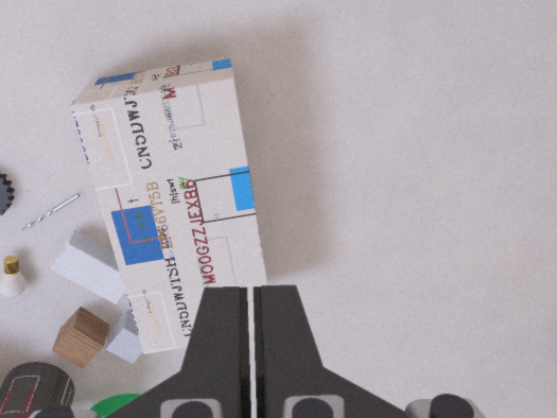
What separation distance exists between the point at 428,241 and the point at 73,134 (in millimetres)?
316

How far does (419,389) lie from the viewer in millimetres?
593

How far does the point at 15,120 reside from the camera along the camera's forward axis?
1.404 feet

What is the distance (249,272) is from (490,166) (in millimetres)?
227

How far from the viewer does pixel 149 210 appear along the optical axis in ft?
1.289

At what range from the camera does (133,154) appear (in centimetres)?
37.4

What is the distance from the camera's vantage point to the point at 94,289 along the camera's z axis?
470 mm

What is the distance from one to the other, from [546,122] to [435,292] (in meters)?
0.178

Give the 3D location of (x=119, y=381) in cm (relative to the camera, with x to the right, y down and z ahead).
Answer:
(-15.4, 16.7, 54.6)

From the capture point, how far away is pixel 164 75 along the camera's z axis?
1.298 ft

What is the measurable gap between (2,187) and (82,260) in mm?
84

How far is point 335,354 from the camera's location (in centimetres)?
56.1

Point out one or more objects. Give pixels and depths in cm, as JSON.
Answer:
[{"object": "cube", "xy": [81, 337], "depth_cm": 48.2}, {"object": "box", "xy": [173, 191], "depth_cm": 38.9}, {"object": "block", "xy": [124, 338], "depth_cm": 49.2}, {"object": "bulb", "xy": [12, 278], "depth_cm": 46.6}]

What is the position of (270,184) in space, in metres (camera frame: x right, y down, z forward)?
(-0.007, -0.021, 0.475)

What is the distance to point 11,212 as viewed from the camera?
1.507ft
